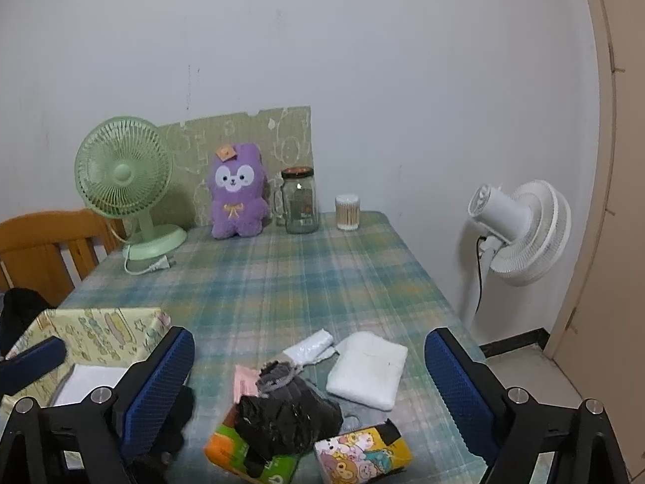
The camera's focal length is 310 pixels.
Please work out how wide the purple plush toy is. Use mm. 124 mm
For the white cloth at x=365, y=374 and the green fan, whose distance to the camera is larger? the green fan
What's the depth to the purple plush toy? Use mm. 669 mm
